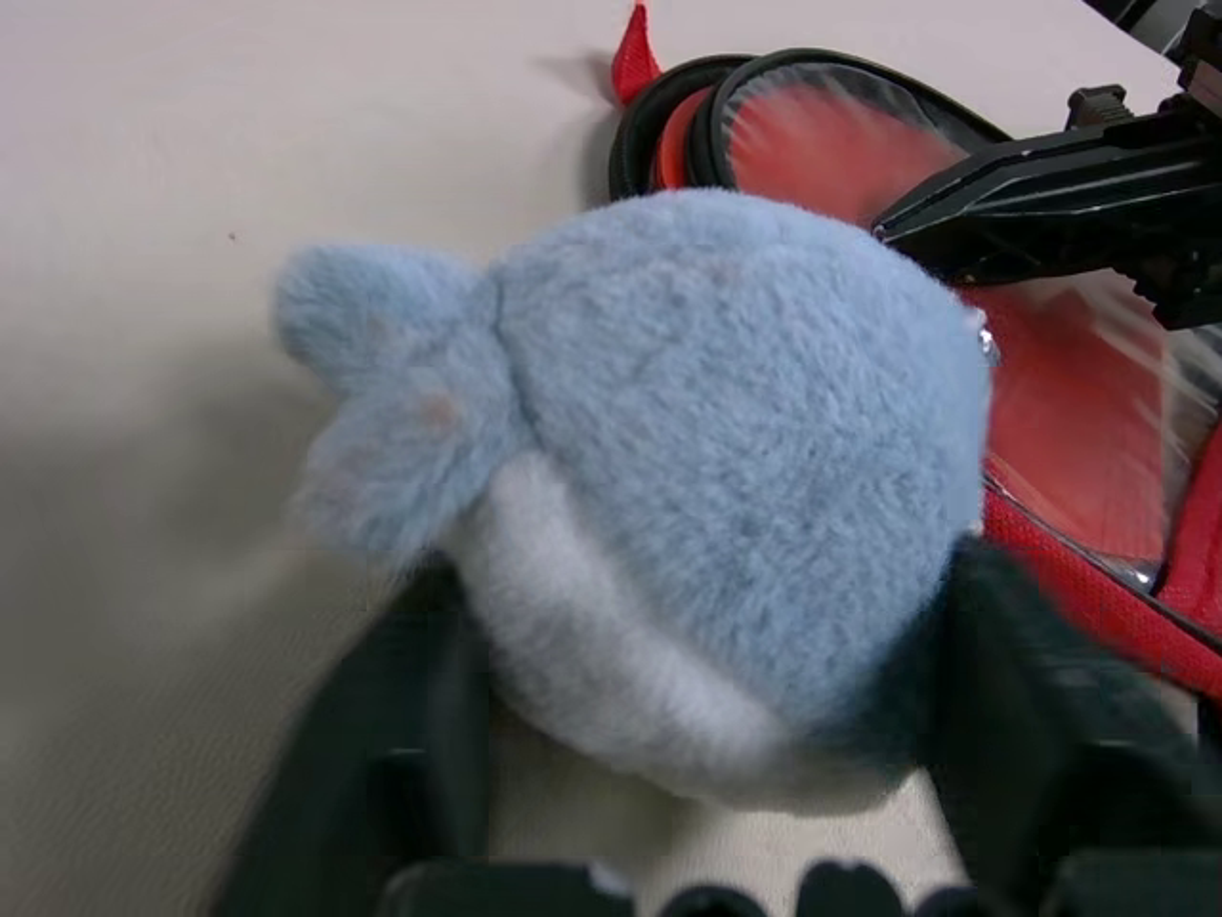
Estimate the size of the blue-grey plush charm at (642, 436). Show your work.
Physical size ≈ 6.4 cm
Endpoints: (616, 204), (684, 793)
Apparent size = √((684 − 616)² + (793 − 204)²) = 593 px
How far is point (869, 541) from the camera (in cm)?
7.6
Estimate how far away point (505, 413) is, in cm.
7.1
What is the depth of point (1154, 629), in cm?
12.5
